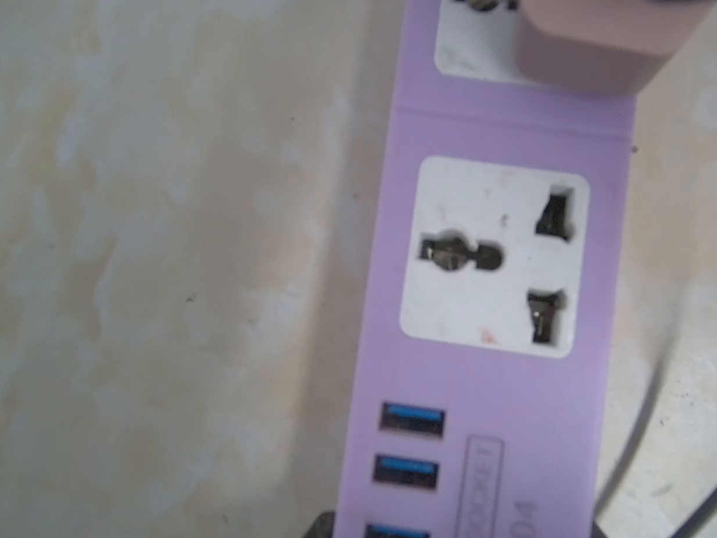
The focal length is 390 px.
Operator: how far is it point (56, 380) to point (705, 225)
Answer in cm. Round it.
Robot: That's roughly 17 cm.
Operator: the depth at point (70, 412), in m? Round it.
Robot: About 0.11 m from the camera.
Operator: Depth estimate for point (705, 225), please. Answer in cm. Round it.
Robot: Around 8 cm.
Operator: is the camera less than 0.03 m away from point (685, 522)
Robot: No
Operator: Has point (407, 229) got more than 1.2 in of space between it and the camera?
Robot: Yes
